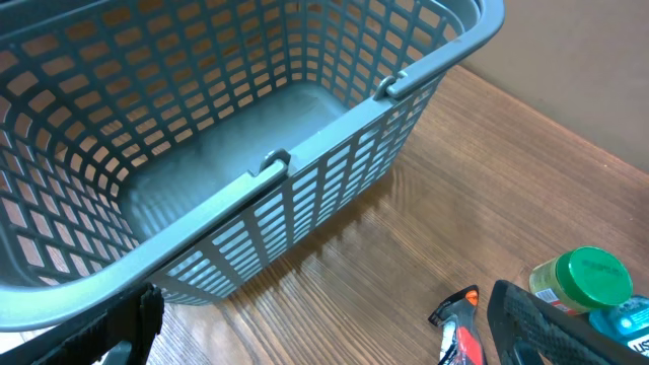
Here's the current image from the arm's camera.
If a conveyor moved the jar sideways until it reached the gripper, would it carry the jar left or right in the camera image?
left
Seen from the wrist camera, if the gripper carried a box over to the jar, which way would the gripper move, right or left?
right
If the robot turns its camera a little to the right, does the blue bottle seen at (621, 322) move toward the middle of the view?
yes
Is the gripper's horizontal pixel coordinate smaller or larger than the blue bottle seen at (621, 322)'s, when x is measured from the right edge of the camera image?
larger
